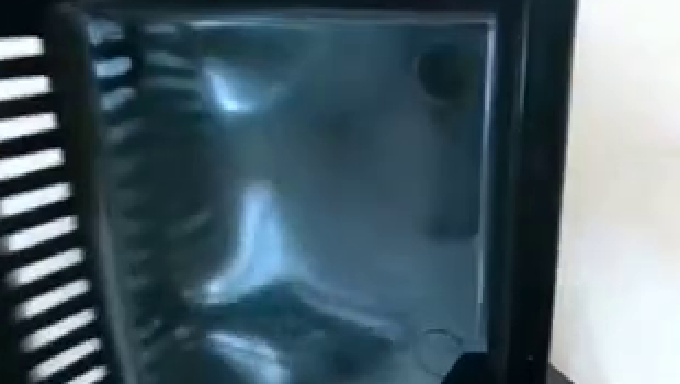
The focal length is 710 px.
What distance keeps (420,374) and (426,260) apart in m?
0.029

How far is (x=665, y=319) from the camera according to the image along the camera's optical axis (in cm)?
15.4

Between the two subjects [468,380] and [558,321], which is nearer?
[468,380]

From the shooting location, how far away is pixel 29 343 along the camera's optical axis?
0.514ft

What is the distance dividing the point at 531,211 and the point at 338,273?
97 mm

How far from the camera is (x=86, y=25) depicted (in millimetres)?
163

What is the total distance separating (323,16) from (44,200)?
7.2cm

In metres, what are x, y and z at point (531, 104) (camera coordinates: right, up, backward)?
(0.019, 0.008, -0.069)

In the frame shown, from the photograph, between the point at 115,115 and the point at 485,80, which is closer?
the point at 485,80

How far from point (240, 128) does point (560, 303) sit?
83 mm

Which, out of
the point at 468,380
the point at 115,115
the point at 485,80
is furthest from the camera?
the point at 115,115

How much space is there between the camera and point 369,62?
0.497 feet

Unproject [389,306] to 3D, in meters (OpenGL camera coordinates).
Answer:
(0.012, -0.027, -0.163)

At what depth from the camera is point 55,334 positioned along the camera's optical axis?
16.2cm

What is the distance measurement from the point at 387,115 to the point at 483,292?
0.045 meters

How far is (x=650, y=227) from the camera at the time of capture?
0.495 feet

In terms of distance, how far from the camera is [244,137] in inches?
6.42

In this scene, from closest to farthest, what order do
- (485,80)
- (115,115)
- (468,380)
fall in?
(468,380) < (485,80) < (115,115)

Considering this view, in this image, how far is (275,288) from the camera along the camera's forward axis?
169 mm

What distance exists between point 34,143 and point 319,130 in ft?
0.197

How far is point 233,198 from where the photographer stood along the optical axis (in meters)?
0.167

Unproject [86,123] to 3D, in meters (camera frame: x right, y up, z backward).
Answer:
(-0.056, 0.015, -0.167)
